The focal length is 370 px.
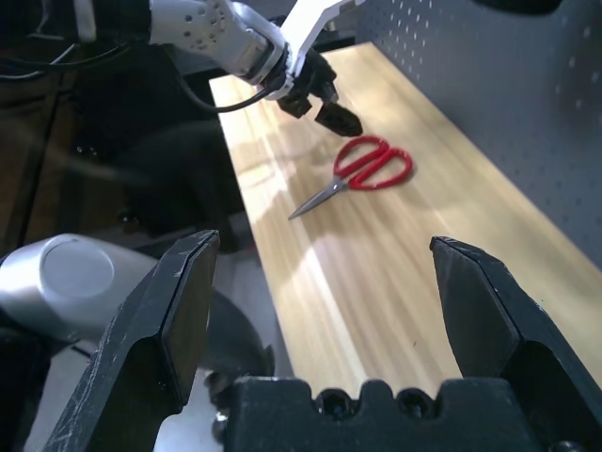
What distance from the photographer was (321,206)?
16.26 inches

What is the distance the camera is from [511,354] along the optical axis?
0.263ft

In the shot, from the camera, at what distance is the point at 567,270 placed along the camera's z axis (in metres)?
0.338

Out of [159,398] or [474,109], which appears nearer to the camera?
[159,398]

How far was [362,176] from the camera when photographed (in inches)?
17.00

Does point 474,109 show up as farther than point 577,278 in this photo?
Yes

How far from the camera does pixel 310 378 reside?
297 millimetres

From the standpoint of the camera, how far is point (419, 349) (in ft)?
0.995

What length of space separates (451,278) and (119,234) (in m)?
1.331

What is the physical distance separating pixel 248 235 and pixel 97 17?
0.914 m

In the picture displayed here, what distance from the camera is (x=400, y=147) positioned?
46.7cm

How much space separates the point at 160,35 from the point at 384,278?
280 mm

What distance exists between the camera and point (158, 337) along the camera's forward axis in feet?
0.254

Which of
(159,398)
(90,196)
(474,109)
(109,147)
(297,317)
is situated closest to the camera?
(159,398)

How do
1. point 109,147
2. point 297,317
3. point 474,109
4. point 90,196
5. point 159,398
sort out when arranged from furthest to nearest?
point 90,196 > point 109,147 > point 474,109 > point 297,317 > point 159,398

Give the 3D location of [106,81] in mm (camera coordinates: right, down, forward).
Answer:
(-406, -312, 796)

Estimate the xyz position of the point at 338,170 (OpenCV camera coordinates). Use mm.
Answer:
(50, -65, 441)

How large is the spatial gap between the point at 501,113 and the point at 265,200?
274mm

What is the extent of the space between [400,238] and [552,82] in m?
0.193

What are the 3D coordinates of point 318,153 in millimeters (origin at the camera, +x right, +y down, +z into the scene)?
(29, -93, 472)

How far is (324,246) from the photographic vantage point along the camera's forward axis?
37.8 centimetres

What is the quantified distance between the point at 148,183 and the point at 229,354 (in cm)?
69.8

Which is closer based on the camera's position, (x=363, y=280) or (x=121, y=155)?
(x=363, y=280)
